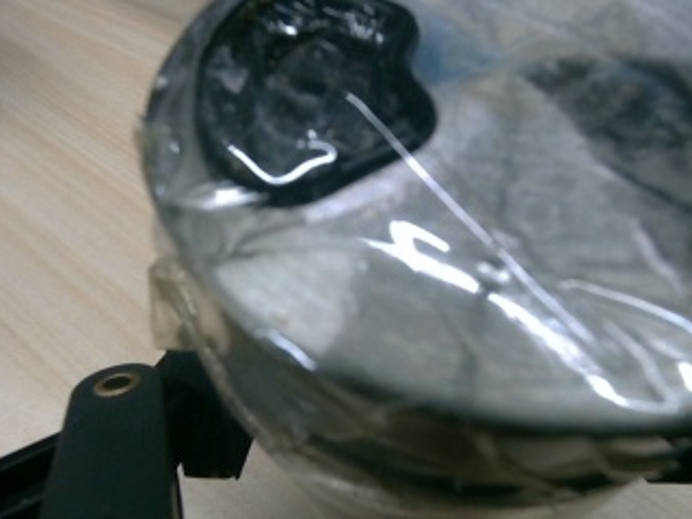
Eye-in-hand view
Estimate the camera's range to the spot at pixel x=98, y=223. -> 167 millimeters
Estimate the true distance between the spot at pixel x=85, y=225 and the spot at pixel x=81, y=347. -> 46 millimeters
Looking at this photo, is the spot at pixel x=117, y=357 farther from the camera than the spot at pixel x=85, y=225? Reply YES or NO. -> NO
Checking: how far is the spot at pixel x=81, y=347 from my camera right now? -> 142 millimeters
